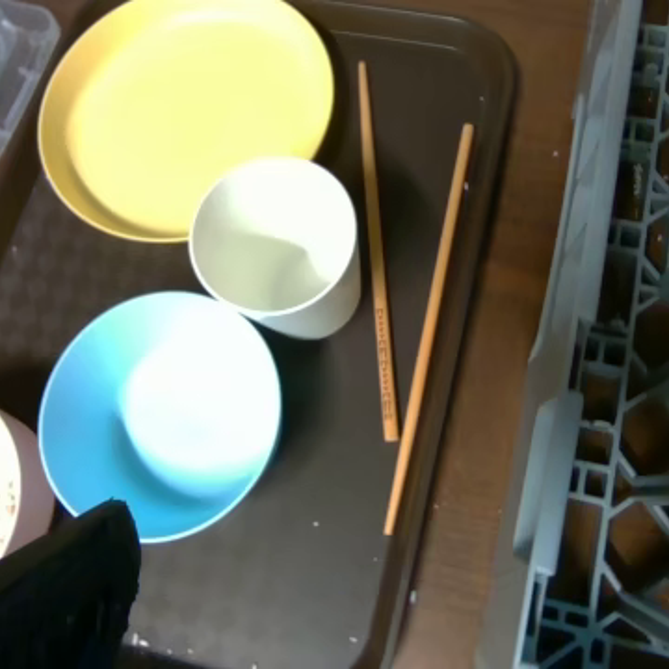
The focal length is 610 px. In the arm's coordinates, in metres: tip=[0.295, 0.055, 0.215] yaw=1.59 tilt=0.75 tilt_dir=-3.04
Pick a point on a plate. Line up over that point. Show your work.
Plate: at (192, 84)
Going straight down, the gripper lands at: (438, 536)
Error right in the picture ≈ -0.155 m
Error up in the picture ≈ 0.278 m
Picture right, in the arm's axes = (cos(yaw), sin(yaw)) = (cos(1.59), sin(1.59)) = (-0.019, 1.000)
Picture up, in the arm's axes = (-sin(yaw), cos(yaw)) = (-1.000, -0.019)
Move = error right × picture right + error up × picture up = -0.155 × (-0.019, 1.000) + 0.278 × (-1.000, -0.019) = (-0.275, -0.160) m
New position = tip + move = (0.295, 0.055) + (-0.275, -0.160) = (0.020, -0.105) m
Distance to move = √((-0.275)² + (-0.160)²) = 0.318 m
Lined up before the move (within 0.02 m)? 0.318 ≥ 0.02, so no
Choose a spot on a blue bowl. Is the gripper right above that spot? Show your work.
Blue bowl: at (158, 424)
Going straight down, the gripper lands at: (438, 536)
Error right in the picture ≈ -0.152 m
Error up in the picture ≈ 0.058 m
Picture right, in the arm's axes = (cos(yaw), sin(yaw)) = (cos(1.59), sin(1.59)) = (-0.019, 1.000)
Picture up, in the arm's axes = (-sin(yaw), cos(yaw)) = (-1.000, -0.019)
Move = error right × picture right + error up × picture up = -0.152 × (-0.019, 1.000) + 0.058 × (-1.000, -0.019) = (-0.055, -0.153) m
New position = tip + move = (0.295, 0.055) + (-0.055, -0.153) = (0.240, -0.098) m
Distance to move = √((-0.055)² + (-0.153)²) = 0.163 m
Lined up (within 0.02 m)? 0.163 ≥ 0.02, so no
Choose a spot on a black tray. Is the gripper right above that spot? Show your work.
Black tray: at (274, 593)
Going straight down, the gripper lands at: (438, 536)
Error right in the picture ≈ -0.084 m
Error up in the picture ≈ -0.028 m
Picture right, in the arm's axes = (cos(yaw), sin(yaw)) = (cos(1.59), sin(1.59)) = (-0.019, 1.000)
Picture up, in the arm's axes = (-sin(yaw), cos(yaw)) = (-1.000, -0.019)
Move = error right × picture right + error up × picture up = -0.084 × (-0.019, 1.000) + (-0.028) × (-1.000, -0.019) = (0.030, -0.083) m
New position = tip + move = (0.295, 0.055) + (0.030, -0.083) = (0.325, -0.028) m
Distance to move = √(0.030² + (-0.083)²) = 0.088 m
Lined up (within 0.02 m)? 0.088 ≥ 0.02, so no
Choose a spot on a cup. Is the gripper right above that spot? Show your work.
Cup: at (274, 238)
Going straight down, the gripper lands at: (438, 536)
Error right in the picture ≈ -0.086 m
Error up in the picture ≈ 0.155 m
Picture right, in the arm's axes = (cos(yaw), sin(yaw)) = (cos(1.59), sin(1.59)) = (-0.019, 1.000)
Picture up, in the arm's axes = (-sin(yaw), cos(yaw)) = (-1.000, -0.019)
Move = error right × picture right + error up × picture up = -0.086 × (-0.019, 1.000) + 0.155 × (-1.000, -0.019) = (-0.153, -0.089) m
New position = tip + move = (0.295, 0.055) + (-0.153, -0.089) = (0.142, -0.034) m
Distance to move = √((-0.153)² + (-0.089)²) = 0.177 m
Lined up (within 0.02 m)? 0.177 ≥ 0.02, so no
